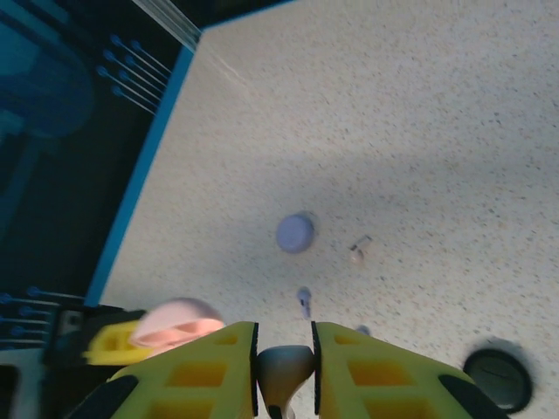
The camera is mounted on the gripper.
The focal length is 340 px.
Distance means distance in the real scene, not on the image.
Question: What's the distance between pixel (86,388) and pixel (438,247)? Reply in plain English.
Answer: Pixel (86,388) and pixel (438,247) sit about 12.4 inches from each other.

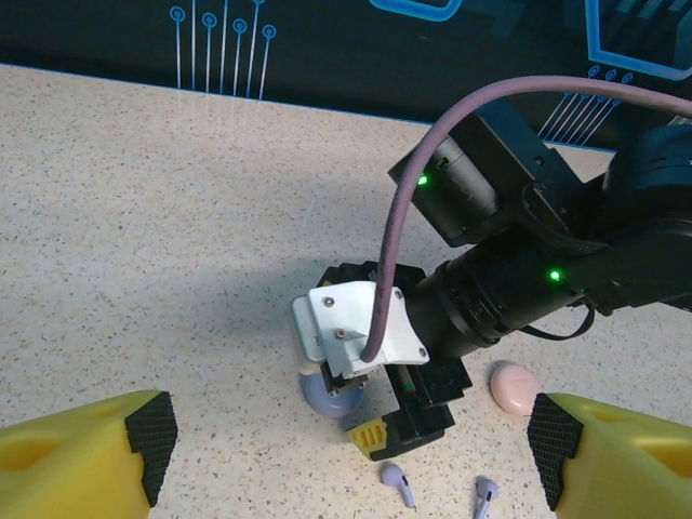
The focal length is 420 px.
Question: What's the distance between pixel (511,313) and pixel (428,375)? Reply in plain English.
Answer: Pixel (511,313) and pixel (428,375) sit about 2.6 inches from each other.

